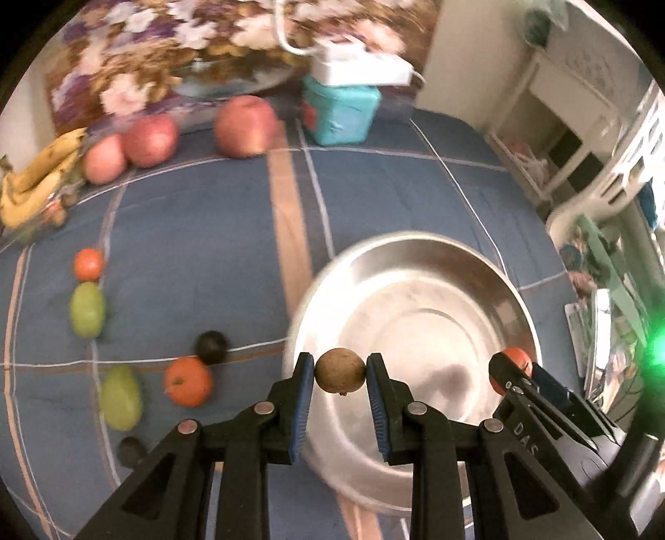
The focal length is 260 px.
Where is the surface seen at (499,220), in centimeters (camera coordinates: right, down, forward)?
(23.0, -10.0, 29.7)

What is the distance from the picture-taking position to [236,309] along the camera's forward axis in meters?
0.19

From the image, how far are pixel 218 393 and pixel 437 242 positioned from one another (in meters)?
0.22

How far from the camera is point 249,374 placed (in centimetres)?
17.6

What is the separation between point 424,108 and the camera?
40.5 centimetres

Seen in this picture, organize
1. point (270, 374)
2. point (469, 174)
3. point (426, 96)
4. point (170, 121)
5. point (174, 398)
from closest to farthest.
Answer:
point (174, 398)
point (270, 374)
point (170, 121)
point (469, 174)
point (426, 96)

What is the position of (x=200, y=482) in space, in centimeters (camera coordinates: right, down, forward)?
(-3.8, 5.3, 4.8)

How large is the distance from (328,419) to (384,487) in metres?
0.07

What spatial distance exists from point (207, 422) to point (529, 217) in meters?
0.51

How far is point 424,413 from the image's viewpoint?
71 mm

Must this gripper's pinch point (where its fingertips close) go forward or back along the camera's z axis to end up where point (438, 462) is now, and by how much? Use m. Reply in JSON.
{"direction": "back", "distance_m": 0.081}

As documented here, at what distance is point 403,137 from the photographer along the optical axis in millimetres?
333

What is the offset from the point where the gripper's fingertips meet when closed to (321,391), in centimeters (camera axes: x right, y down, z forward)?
(-1.0, 3.7, 4.4)

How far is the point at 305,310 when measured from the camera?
0.556 feet

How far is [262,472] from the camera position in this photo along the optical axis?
5.1 centimetres

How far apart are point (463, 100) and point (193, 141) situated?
0.53 m

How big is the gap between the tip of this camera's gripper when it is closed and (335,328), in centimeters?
6.5

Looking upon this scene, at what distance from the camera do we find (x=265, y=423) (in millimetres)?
69

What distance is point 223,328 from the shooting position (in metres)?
0.18

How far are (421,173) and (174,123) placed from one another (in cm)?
33.1

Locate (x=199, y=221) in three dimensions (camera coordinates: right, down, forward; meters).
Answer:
(-0.132, -0.068, 0.215)

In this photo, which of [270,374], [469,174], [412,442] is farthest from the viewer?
[469,174]

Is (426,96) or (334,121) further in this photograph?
(426,96)

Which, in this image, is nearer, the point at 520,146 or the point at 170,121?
the point at 170,121

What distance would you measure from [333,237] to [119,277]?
215 millimetres

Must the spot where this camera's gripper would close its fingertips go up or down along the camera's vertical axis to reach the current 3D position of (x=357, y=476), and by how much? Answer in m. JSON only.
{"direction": "down", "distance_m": 0.095}
